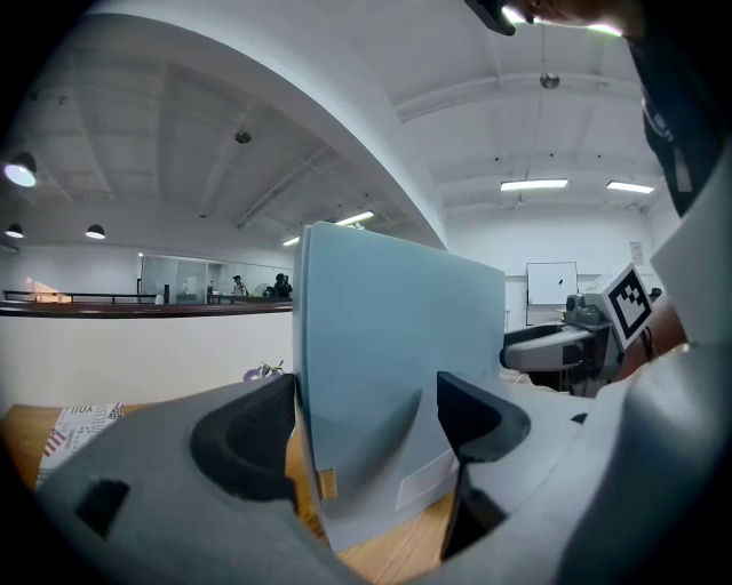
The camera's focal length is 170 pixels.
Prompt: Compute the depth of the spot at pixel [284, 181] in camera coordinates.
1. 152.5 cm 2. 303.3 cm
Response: 2

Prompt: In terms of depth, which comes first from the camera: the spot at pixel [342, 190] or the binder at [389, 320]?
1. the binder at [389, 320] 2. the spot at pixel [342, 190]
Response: 1

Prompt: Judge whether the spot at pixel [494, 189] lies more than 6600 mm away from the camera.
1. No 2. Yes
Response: 1

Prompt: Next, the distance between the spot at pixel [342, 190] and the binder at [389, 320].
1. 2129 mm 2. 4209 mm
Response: 2

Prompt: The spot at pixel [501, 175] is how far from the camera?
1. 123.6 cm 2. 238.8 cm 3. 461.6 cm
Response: 2

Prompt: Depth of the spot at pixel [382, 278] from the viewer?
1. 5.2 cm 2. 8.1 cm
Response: 2

